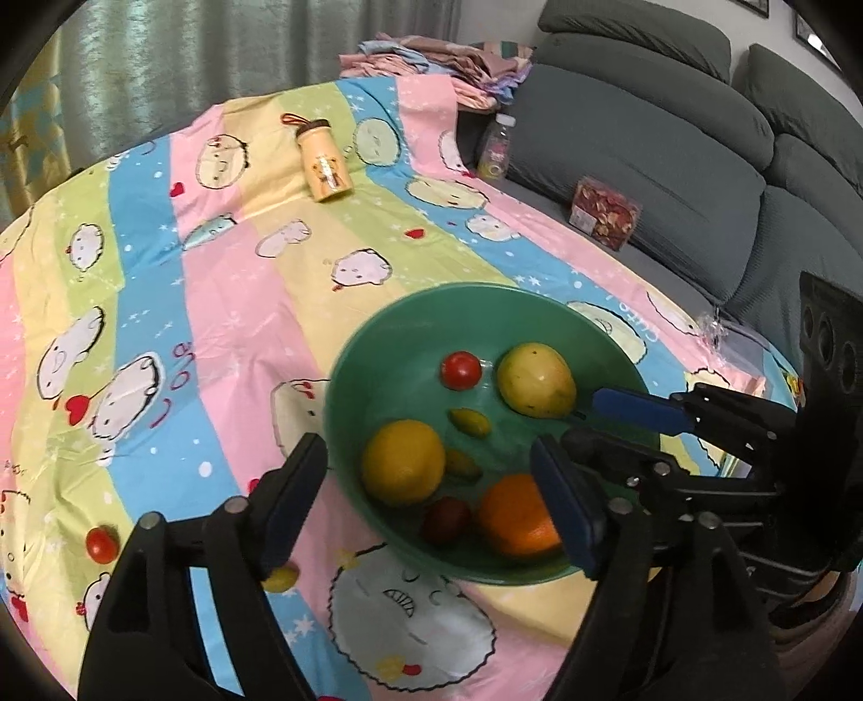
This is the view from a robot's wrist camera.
If a sorter got both items wrong, which would it have put in the 'large' bin: the beige bottle at (328, 176) or the cherry tomato at (459, 368)?
Answer:
the cherry tomato
Sweeping your gaze down the frame from its upper edge, which would you notice first, the cherry tomato at (459, 368) or the beige bottle at (328, 176)?
Answer:
the beige bottle
Printed on a clear overhead transparency and flipped over, which side of the cherry tomato at (459, 368) would the beige bottle at (328, 176) show up on, left or right?
Answer:
right
If I want a cropped picture showing the beige bottle at (328, 176) without the cherry tomato at (459, 368), should I cut from the right or left side?
Answer:
right
A curtain is lowered over the photo from its top edge. Which of the cherry tomato at (459, 368) or the beige bottle at (328, 176) gets covered first?
Answer:
the beige bottle
In a smallest-to-largest lineup, would putting the beige bottle at (328, 176) before the cherry tomato at (459, 368) be a mistake?
Answer:
yes
